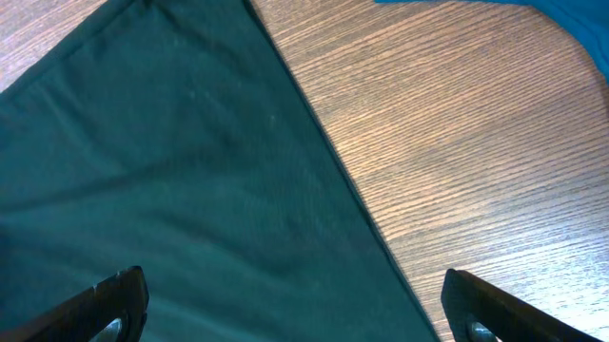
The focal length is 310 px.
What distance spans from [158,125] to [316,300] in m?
0.19

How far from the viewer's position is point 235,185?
0.24 meters

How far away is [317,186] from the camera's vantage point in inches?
8.96

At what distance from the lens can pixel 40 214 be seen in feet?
0.93

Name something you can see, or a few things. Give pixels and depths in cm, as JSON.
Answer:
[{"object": "blue cloth", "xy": [577, 15], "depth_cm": 18.1}]

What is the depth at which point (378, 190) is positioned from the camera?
21.9cm

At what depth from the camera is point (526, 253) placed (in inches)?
7.99

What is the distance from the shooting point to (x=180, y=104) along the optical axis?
244 mm

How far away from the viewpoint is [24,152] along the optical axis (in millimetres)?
281

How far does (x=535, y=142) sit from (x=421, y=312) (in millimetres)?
138

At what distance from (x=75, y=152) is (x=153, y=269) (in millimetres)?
124

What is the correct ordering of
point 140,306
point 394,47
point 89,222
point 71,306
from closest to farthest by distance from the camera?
point 71,306 → point 140,306 → point 394,47 → point 89,222

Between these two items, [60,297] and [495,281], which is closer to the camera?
[495,281]

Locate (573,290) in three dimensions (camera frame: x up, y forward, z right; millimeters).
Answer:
(-79, 199, 177)

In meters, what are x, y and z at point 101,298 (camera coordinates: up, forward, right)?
(-0.030, 0.072, -0.047)

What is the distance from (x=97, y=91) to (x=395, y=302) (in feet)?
0.96

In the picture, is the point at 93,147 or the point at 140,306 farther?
the point at 93,147

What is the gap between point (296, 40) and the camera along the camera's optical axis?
221 millimetres
